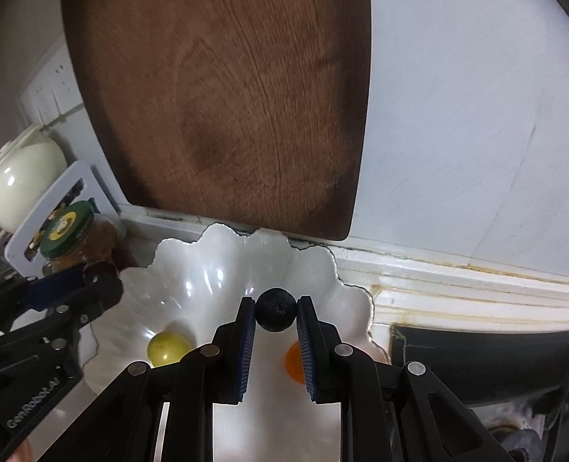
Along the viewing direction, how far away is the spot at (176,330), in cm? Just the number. 24.1
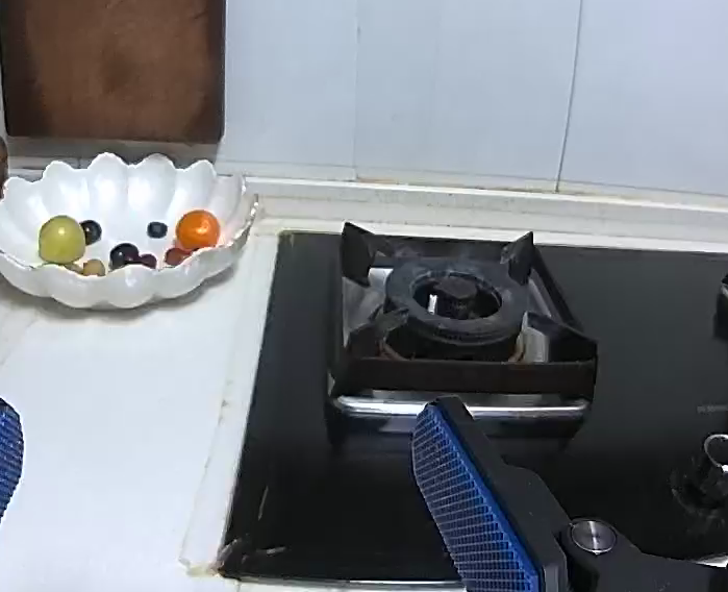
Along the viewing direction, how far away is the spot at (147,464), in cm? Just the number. 39.5
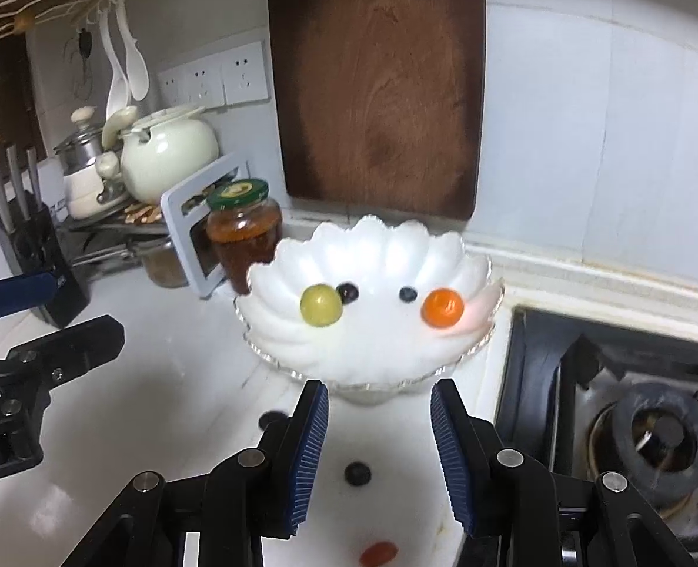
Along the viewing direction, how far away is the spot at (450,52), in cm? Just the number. 31.2
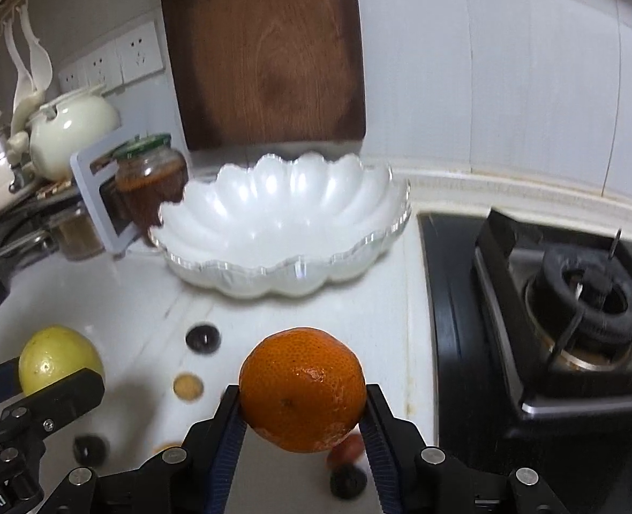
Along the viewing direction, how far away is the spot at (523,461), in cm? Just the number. 15.0
